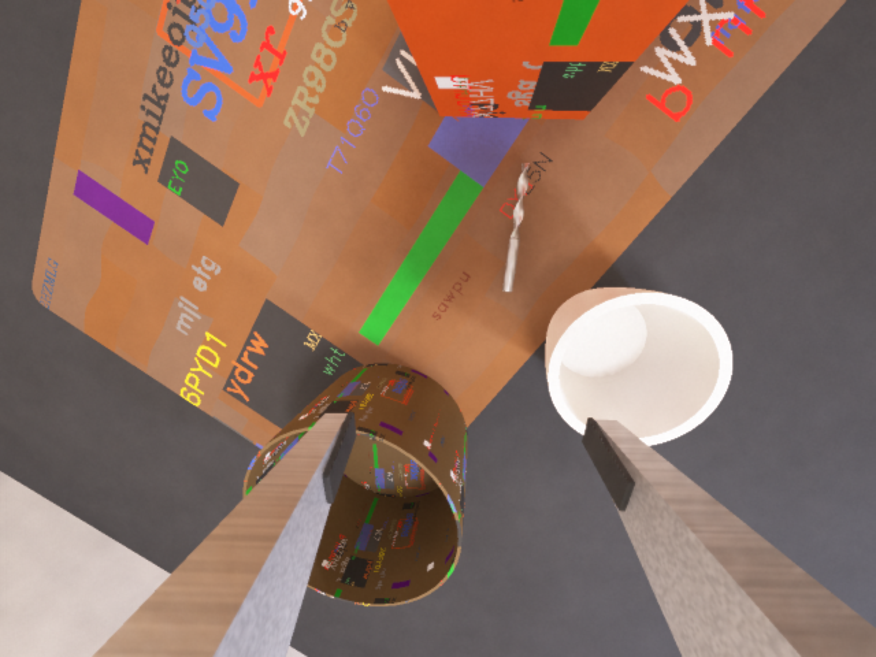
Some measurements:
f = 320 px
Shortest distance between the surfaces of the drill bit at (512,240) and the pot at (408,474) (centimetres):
7.7 cm
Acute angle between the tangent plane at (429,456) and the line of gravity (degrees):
0°
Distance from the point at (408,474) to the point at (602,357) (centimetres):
16.3 cm
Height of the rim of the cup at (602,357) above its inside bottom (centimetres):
5.2 cm
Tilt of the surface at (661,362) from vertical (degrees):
10°
